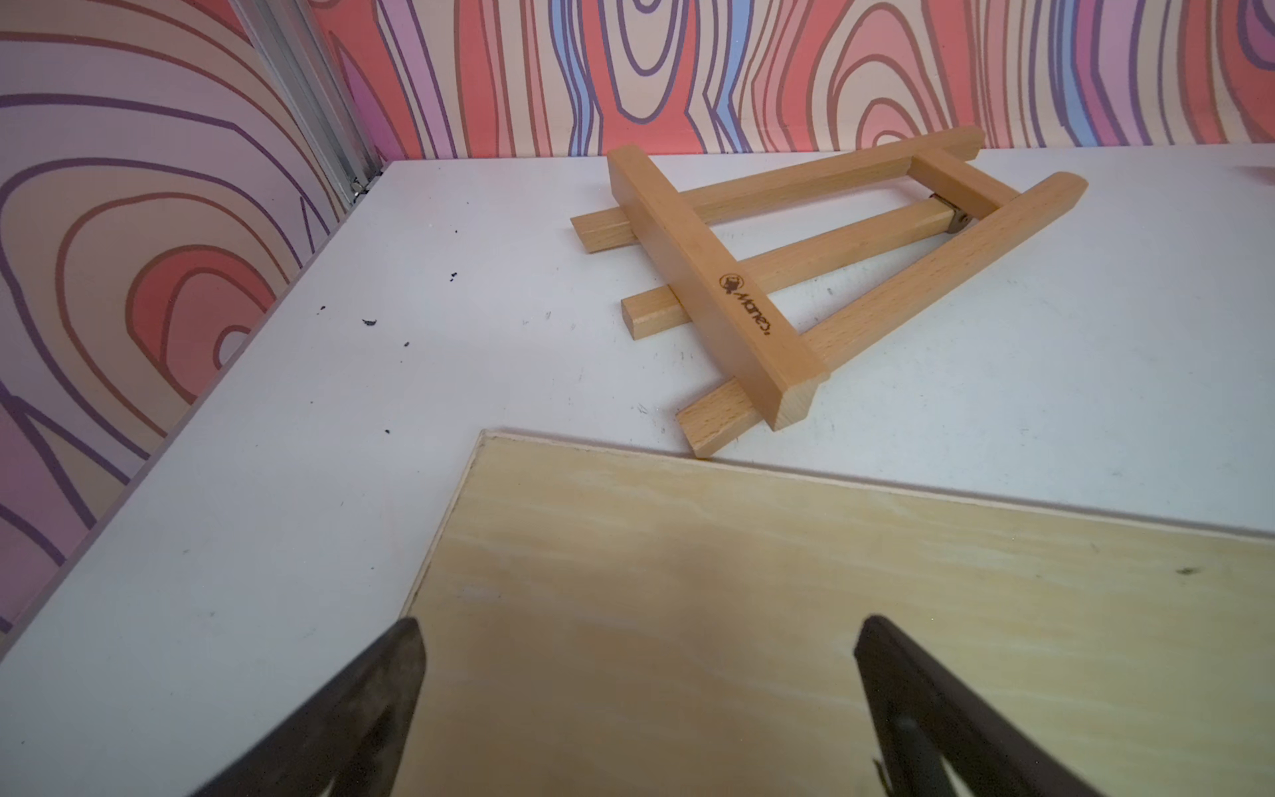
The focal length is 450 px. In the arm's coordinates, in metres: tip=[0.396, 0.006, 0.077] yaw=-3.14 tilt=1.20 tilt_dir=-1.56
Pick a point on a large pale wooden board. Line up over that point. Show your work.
Large pale wooden board: at (644, 599)
Spot straight below the gripper: (644, 698)
Gap right in the image ~ 0.001 m
Gap up in the image ~ 0.027 m
Image right, in the arm's axes = (cos(yaw), sin(yaw)) = (cos(-3.14), sin(-3.14)) = (-1.000, -0.002)
Image up, in the arm's axes = (-sin(yaw), cos(yaw)) = (0.002, -1.000)
Move = gap right * image right + gap up * image up = 0.001 * (-1.000, -0.002) + 0.027 * (0.002, -1.000) = (-0.001, -0.027) m
Target = tip + move = (0.396, 0.006) + (-0.001, -0.027) = (0.395, -0.021) m
Length of the move = sqrt((-0.001)**2 + (-0.027)**2) = 0.027 m
Already lined up (within 0.02 m)? 0.027 >= 0.02, so no
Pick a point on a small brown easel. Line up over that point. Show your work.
Small brown easel: at (714, 291)
Spot straight below the gripper: (644, 698)
Gap right in the image ~ 0.032 m
Gap up in the image ~ 0.132 m
Image right, in the arm's axes = (cos(yaw), sin(yaw)) = (cos(-3.14), sin(-3.14)) = (-1.000, -0.002)
Image up, in the arm's axes = (-sin(yaw), cos(yaw)) = (0.002, -1.000)
Move = gap right * image right + gap up * image up = 0.032 * (-1.000, -0.002) + 0.132 * (0.002, -1.000) = (-0.032, -0.132) m
Target = tip + move = (0.396, 0.006) + (-0.032, -0.132) = (0.364, -0.126) m
Length of the move = sqrt((-0.032)**2 + (-0.132)**2) = 0.136 m
Already lined up (within 0.02 m)? 0.136 >= 0.02, so no
